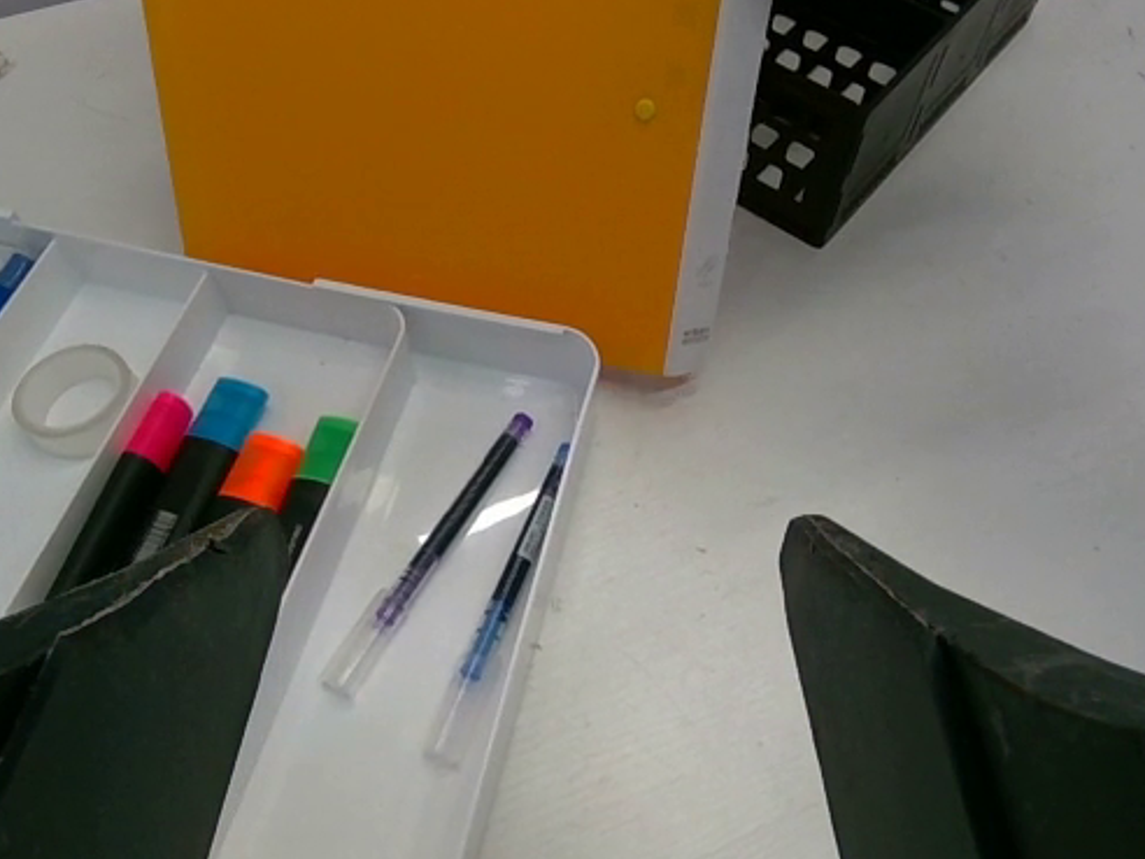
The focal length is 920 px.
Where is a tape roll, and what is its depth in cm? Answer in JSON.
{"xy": [80, 364], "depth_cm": 41.6}
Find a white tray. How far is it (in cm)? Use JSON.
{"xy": [350, 841], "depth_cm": 32.9}
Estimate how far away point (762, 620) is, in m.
0.37
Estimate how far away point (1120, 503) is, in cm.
39.9
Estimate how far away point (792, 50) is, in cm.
54.8
